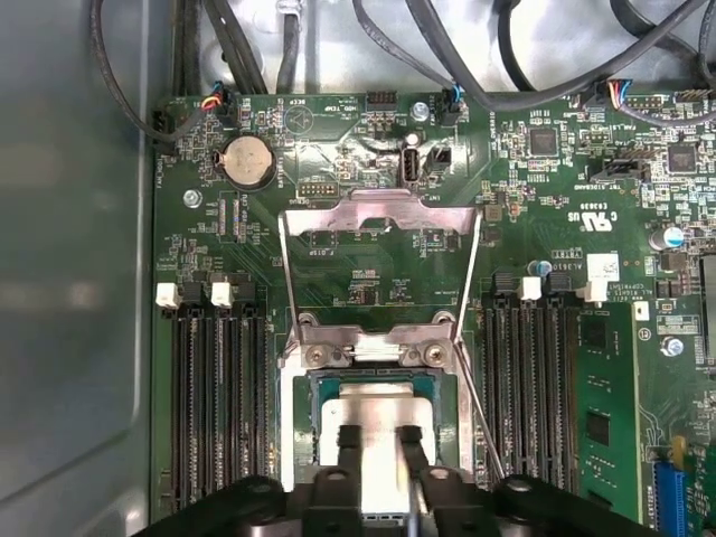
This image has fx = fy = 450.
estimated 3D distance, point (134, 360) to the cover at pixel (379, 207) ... 113 millimeters
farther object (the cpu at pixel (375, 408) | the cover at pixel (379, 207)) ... the cpu
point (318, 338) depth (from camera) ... 174 millimeters
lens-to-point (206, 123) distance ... 185 millimeters
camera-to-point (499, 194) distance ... 182 millimeters
